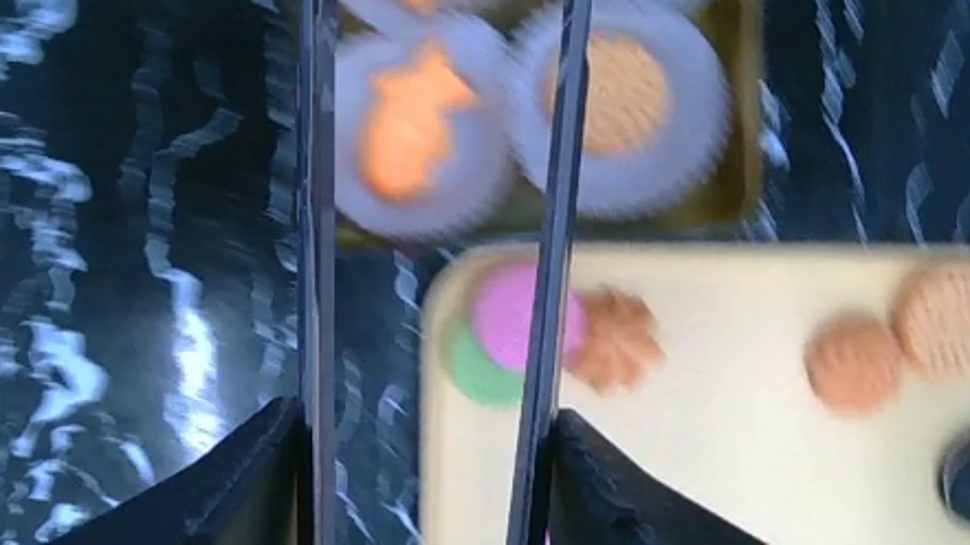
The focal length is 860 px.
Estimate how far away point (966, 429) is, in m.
0.381
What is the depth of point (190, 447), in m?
0.359
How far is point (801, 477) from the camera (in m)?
0.378
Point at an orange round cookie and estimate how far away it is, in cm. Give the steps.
Location: (854, 352)
Edge pixels: (853, 315), (853, 414)
Apparent size = 414 - 315 = 99 px
Real size ≈ 4.3 cm
Depth = focal length × real size / apparent size = 860 × 4.3 / 99 = 37.4 cm
